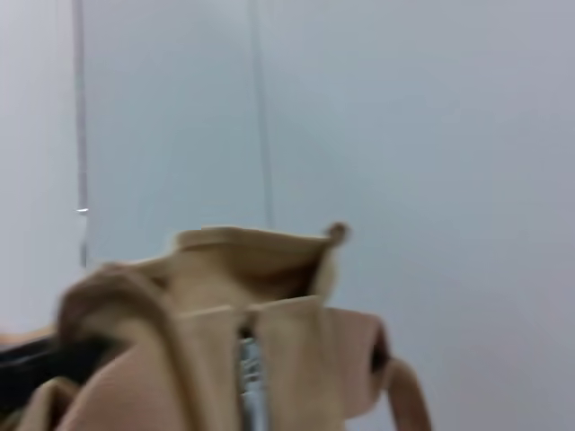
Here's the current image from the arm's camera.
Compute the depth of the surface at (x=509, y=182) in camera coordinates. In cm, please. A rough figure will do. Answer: 52 centimeters.
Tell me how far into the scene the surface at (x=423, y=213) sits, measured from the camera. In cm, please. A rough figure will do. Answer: 56 centimeters.
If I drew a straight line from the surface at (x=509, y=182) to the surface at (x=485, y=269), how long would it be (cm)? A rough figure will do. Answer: 9 centimeters.
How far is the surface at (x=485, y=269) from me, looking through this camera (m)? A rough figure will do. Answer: 0.52 meters.
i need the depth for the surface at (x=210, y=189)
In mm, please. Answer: 748 millimeters.
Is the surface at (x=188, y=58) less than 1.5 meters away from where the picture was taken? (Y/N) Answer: Y.
